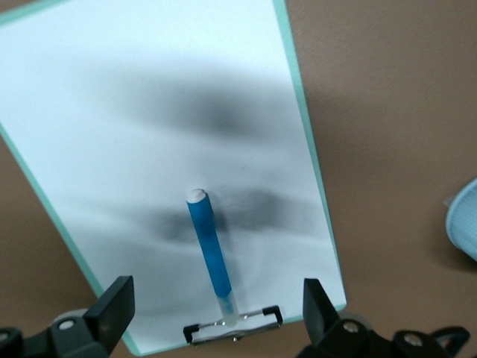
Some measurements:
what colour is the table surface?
The table surface is brown.
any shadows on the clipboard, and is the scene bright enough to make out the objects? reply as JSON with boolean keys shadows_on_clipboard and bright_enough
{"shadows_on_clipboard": true, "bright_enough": true}
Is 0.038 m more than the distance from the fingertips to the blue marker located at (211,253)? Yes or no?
no
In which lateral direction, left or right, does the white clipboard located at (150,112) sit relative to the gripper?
left
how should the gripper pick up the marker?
Close the fingers across the sides of its barrel near the middle, keeping clear of the clipboard's metal clip.
